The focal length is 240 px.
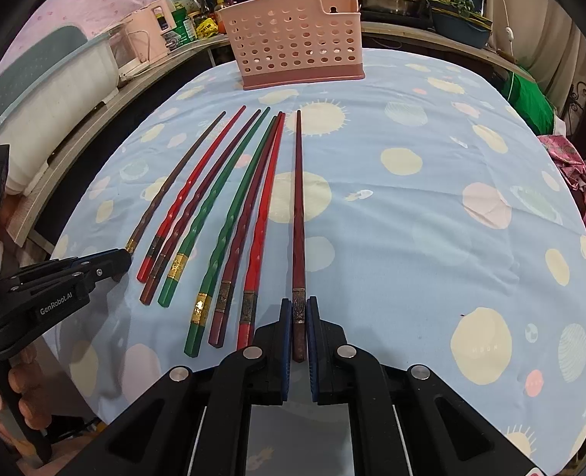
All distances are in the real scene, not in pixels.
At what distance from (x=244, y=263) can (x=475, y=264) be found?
15.0cm

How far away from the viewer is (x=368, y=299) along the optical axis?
4.87 inches

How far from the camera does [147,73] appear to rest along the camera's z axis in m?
0.41

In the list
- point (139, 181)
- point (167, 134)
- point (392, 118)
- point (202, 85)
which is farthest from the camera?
point (202, 85)

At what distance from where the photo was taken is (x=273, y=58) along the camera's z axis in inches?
10.46

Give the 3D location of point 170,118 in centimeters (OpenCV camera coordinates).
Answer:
(-20.0, -19.7, 31.7)

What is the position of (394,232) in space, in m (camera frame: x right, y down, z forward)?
(0.064, -0.004, 0.142)

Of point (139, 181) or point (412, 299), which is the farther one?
point (139, 181)

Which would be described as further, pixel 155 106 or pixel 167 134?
pixel 155 106

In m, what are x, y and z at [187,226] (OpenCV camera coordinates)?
(-0.084, -0.010, 0.177)

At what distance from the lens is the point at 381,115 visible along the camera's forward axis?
21.3cm

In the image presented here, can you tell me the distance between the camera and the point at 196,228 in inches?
6.69

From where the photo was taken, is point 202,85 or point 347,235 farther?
point 202,85

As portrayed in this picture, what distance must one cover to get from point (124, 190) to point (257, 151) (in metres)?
0.18

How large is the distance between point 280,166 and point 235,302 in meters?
0.12

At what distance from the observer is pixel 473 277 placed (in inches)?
4.52

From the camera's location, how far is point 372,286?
12.7 centimetres

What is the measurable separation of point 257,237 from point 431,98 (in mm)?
276

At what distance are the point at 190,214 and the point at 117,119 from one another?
24.95 inches

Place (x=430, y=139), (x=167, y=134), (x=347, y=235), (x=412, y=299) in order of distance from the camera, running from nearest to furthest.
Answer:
(x=412, y=299) < (x=347, y=235) < (x=430, y=139) < (x=167, y=134)

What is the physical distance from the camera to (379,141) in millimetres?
191

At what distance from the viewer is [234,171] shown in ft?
0.66

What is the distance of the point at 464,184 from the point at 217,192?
0.20 metres
